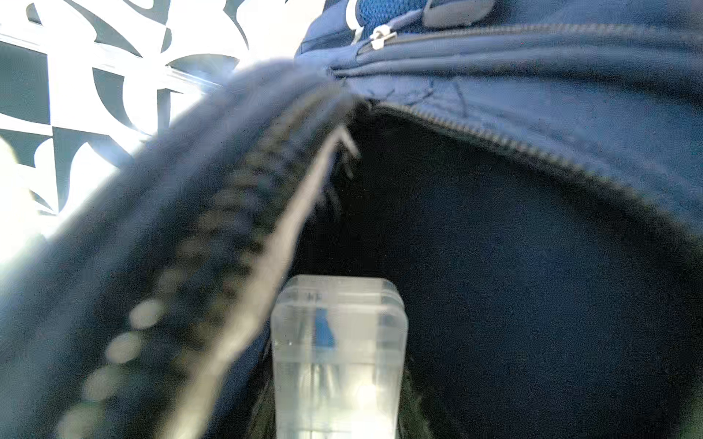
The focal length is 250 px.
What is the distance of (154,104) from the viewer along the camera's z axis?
0.581m

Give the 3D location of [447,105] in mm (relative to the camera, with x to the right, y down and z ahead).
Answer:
(32, -33, 74)

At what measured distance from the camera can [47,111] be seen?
18.61 inches

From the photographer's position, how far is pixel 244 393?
70 millimetres

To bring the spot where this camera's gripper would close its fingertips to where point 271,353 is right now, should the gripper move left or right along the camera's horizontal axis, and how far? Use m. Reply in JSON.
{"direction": "left", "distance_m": 0.021}

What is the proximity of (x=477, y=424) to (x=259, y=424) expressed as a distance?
0.103m

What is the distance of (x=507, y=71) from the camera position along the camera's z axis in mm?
67

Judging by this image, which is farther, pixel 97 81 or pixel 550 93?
pixel 97 81

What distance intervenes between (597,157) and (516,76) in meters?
0.029

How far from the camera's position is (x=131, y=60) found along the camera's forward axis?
21.08 inches

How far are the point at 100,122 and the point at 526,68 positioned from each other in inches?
29.19

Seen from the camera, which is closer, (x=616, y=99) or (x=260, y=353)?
(x=616, y=99)

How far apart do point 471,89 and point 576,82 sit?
2.3cm

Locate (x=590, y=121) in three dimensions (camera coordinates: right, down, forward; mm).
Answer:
(55, -20, 53)

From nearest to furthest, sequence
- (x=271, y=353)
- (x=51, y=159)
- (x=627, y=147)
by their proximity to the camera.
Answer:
(x=627, y=147) → (x=271, y=353) → (x=51, y=159)

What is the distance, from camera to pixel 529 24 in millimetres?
69

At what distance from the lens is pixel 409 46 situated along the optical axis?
9.1cm

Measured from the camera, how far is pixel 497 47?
0.223 feet

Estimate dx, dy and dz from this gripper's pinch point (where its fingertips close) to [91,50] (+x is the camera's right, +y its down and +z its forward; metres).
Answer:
(-0.499, -0.371, 0.401)

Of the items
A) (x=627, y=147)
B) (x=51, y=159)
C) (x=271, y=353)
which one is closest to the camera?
(x=627, y=147)

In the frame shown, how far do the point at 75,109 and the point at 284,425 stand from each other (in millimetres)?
718

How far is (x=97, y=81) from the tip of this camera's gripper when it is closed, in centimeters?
72.7

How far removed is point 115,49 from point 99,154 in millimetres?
207

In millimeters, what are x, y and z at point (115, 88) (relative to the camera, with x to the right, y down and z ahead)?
(-484, -267, 530)

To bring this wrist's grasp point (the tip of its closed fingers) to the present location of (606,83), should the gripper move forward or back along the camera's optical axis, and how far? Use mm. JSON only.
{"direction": "back", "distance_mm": 41}

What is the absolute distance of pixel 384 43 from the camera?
0.343 ft

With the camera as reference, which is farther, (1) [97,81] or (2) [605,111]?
(1) [97,81]
